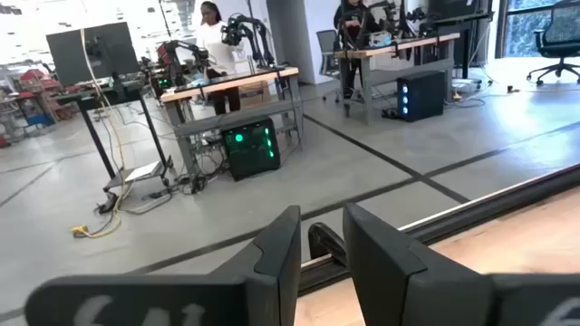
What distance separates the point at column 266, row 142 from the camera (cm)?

264 centimeters

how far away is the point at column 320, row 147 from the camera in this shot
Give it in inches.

120 inches

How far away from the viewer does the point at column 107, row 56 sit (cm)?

239 centimeters

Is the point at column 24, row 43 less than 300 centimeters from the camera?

No

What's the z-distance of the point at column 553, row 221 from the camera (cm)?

35 centimeters

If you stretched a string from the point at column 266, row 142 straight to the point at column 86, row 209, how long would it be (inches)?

68 inches

